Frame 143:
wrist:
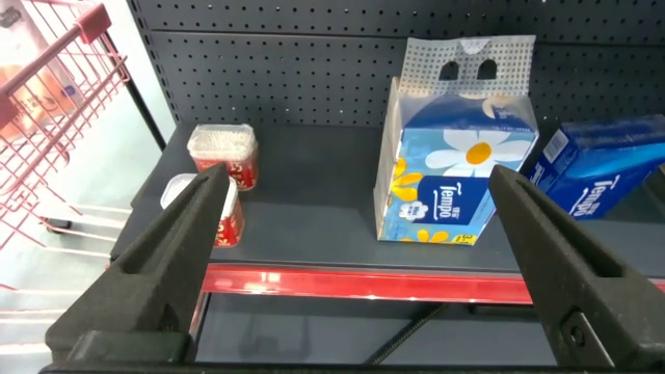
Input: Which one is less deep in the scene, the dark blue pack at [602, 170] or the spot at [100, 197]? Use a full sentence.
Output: Weighing the dark blue pack at [602, 170] against the spot at [100, 197] for camera distance, the nearer is the dark blue pack at [602, 170].
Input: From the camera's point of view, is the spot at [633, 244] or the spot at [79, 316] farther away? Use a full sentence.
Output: In terms of distance to the camera, between the spot at [79, 316] and the spot at [633, 244] the larger belongs to the spot at [633, 244].
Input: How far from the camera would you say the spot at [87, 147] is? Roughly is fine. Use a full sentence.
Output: The spot at [87, 147] has a depth from the camera of 128 centimeters.
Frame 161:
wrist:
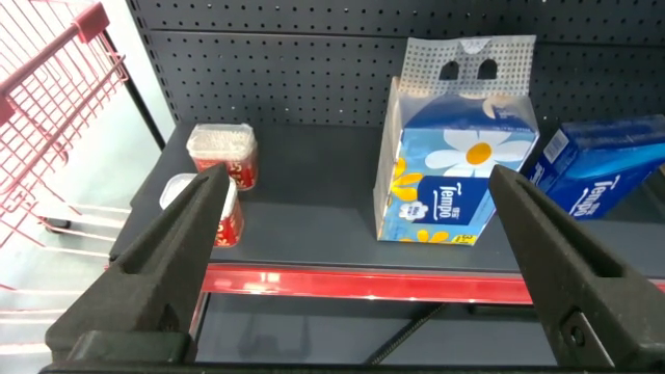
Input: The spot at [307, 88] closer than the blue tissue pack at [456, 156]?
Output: No
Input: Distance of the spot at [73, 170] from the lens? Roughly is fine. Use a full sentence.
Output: The photo places the spot at [73, 170] at a depth of 120 centimeters.
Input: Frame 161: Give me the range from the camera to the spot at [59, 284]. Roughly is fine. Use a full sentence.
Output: The z-distance from the camera to the spot at [59, 284] is 91 centimeters.
